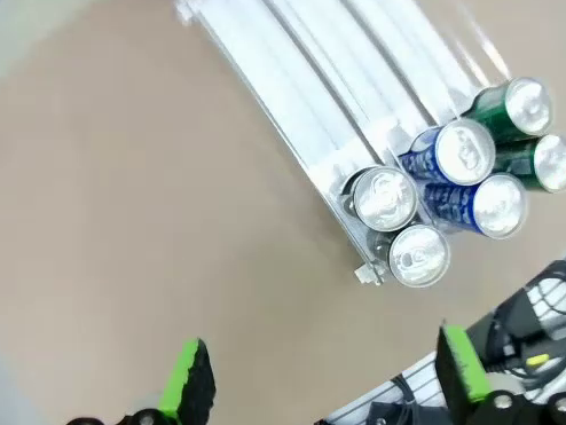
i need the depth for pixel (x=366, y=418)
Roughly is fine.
approx. 61 cm
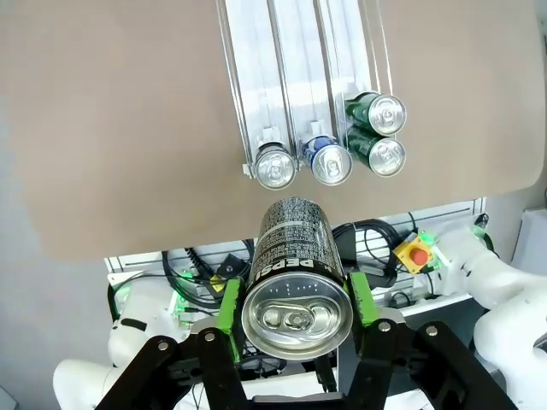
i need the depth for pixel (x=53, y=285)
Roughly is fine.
approx. 163 cm
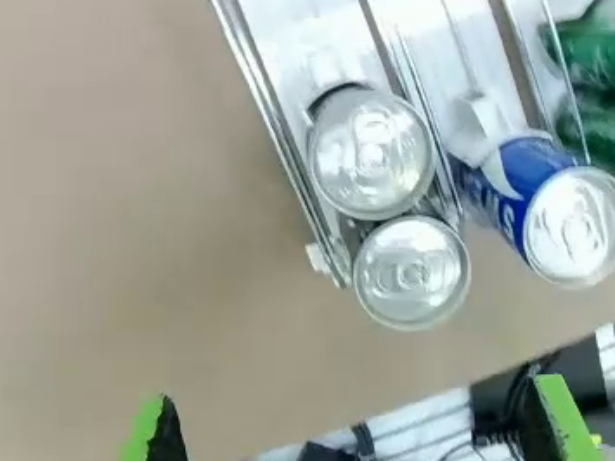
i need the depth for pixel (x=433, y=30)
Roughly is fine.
approx. 35 cm
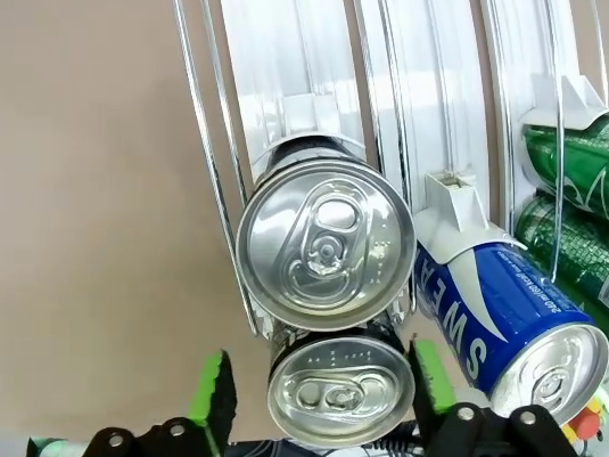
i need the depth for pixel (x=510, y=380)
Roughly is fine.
approx. 11 cm
